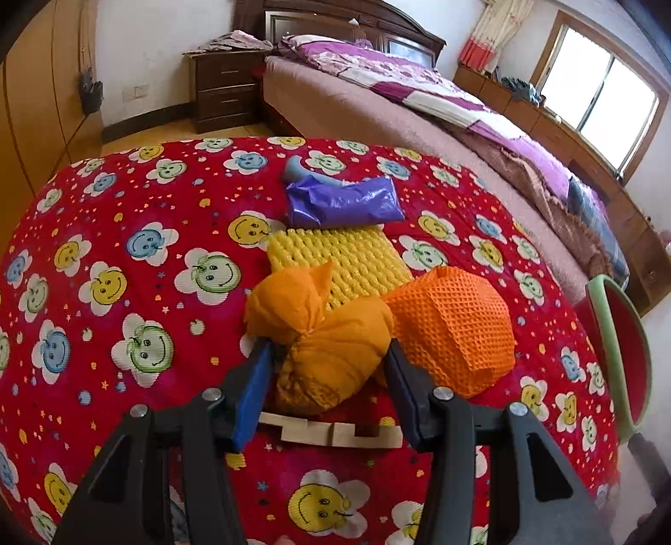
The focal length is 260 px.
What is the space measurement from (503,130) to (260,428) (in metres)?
1.540

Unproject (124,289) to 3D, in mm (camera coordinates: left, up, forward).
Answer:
(122, -9, 116)

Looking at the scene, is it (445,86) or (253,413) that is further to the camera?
(445,86)

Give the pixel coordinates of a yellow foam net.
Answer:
(335, 259)

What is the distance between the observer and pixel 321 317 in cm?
10.7

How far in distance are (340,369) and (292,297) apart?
0.035 m

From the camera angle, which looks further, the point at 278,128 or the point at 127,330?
the point at 278,128

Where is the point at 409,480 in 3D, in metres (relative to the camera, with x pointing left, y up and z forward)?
(-0.035, -0.098, 0.092)

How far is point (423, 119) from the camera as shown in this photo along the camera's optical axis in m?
0.785

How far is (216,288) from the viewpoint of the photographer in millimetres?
133

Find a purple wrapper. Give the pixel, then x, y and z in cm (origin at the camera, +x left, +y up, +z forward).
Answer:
[342,203], at (-0.5, 4.2, 15.8)

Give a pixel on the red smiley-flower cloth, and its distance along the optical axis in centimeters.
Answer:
(121, 250), 13.0 centimeters

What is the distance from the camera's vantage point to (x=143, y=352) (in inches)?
3.97

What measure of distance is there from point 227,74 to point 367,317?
5.258 feet

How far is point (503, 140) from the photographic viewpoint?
0.636 m

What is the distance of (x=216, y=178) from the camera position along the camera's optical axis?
18.7 centimetres

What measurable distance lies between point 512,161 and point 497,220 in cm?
55.6

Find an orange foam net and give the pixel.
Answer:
(458,332)

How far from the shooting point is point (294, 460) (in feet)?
0.299

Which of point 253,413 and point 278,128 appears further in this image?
point 278,128

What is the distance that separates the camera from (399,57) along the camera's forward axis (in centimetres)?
148.0
